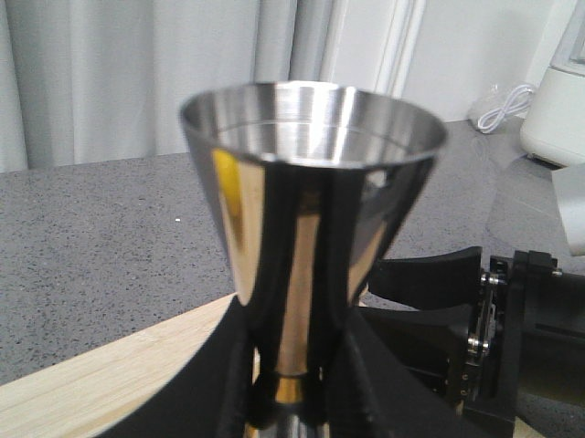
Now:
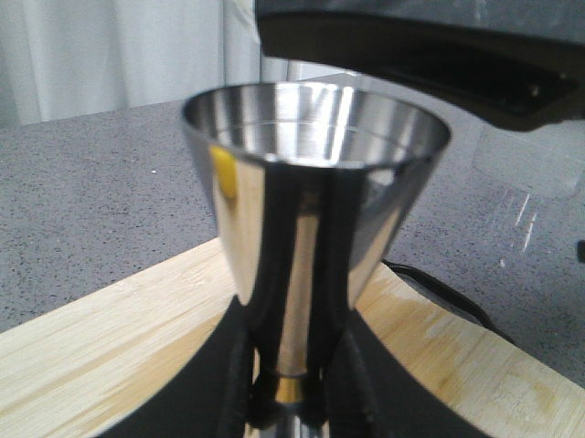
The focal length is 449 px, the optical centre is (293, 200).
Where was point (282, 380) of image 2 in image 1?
moved
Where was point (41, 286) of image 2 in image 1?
[64, 330]
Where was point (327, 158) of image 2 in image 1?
moved
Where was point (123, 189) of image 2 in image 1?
[148, 235]
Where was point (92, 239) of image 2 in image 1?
[116, 284]
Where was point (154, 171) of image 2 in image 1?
[178, 219]
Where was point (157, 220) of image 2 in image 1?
[179, 269]
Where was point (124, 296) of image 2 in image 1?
[145, 346]
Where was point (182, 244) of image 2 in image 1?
[201, 295]
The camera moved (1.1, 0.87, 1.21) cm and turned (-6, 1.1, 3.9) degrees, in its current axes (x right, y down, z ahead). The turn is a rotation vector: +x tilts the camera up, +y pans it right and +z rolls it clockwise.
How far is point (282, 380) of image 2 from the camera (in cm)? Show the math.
Same point in image 1: it moved, so can't triangulate
Depth by eye: about 9.6 cm
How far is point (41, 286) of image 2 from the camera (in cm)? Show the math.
Same point in image 1: (64, 330)
Lens distortion: small
With the camera's turn undone = (64, 330) rotated by (6, -1.1, -3.9) degrees = (67, 297)
Disparity in x = 67 - 41 = 26 px
Pixels from centre = 67 - 293 = -226 px
Depth = (focal length * move right - pixels from centre * move ahead) / disparity = (449 * 1.1 - (-226) * 1.21) / 26 = (493.9 - (-273.46)) / 26 = 767.36 / 26 = 29.5 cm
